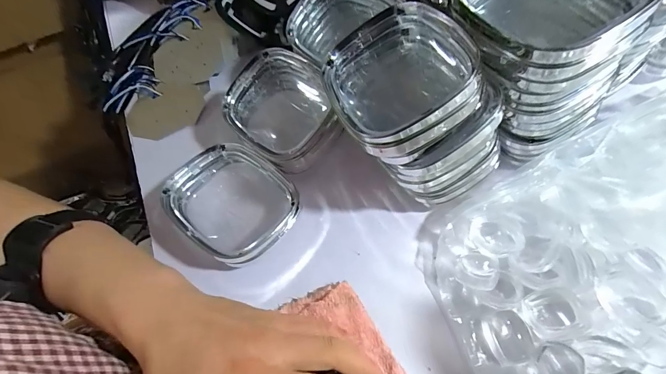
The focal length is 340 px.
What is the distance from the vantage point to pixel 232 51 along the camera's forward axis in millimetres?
464

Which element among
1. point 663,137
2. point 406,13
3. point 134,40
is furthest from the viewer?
point 134,40

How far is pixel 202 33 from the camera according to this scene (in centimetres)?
46.1

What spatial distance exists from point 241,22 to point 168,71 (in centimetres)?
11.9

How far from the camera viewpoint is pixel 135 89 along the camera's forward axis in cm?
43.8

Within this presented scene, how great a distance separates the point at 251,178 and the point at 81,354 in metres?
0.204

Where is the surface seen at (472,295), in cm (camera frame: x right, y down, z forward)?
(12.3, 9.5, 29.5)

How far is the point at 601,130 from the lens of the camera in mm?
315

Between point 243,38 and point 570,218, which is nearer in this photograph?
point 570,218

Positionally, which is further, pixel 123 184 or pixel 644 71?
pixel 123 184

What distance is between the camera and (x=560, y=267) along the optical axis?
28.5 centimetres

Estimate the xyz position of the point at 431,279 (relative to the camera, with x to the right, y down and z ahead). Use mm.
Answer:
(90, 85, 308)

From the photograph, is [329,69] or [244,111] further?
[244,111]

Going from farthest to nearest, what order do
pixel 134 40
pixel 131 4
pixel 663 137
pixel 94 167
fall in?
pixel 94 167, pixel 131 4, pixel 134 40, pixel 663 137

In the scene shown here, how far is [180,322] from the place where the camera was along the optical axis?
0.221 m

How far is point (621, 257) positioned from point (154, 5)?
68.4 centimetres

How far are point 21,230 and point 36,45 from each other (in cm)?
67.4

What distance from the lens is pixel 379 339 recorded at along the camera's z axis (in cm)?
27.3

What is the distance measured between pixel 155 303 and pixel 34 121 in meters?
0.801

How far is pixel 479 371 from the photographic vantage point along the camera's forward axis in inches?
10.49

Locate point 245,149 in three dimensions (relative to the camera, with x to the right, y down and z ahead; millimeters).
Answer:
(-90, -38, 343)

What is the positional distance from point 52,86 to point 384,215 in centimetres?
82.3

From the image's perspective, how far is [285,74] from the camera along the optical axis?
0.379m
